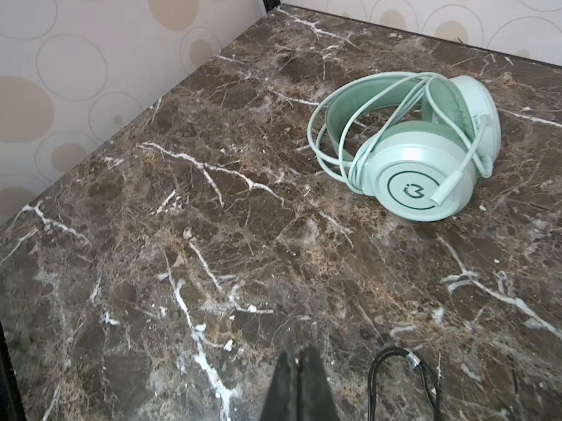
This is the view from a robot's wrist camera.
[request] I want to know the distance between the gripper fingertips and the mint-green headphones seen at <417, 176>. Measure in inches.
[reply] 8.9
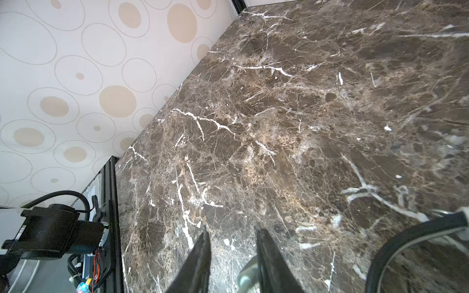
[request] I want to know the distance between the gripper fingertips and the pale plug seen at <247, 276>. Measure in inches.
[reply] 6.1
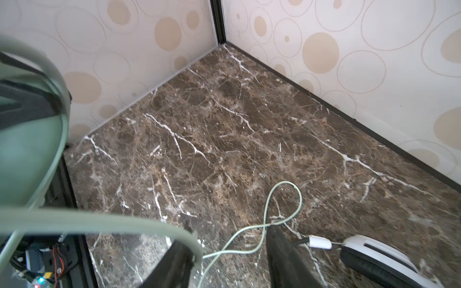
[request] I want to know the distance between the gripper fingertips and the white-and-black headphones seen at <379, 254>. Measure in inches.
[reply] 11.4
